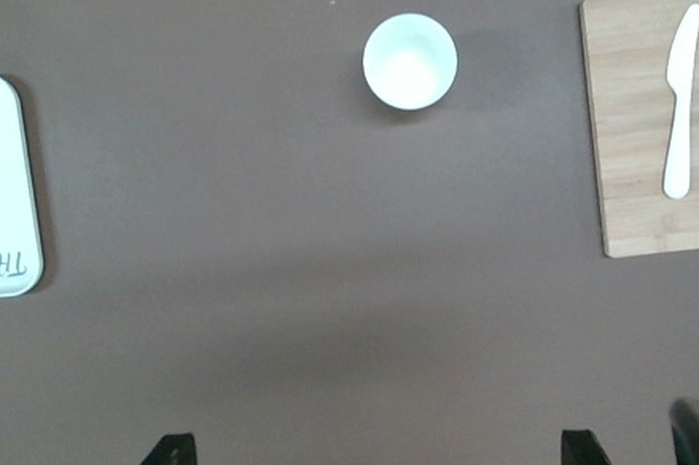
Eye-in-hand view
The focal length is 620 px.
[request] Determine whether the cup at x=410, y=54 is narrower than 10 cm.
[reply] yep
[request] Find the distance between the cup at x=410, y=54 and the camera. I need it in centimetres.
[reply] around 52.8 cm
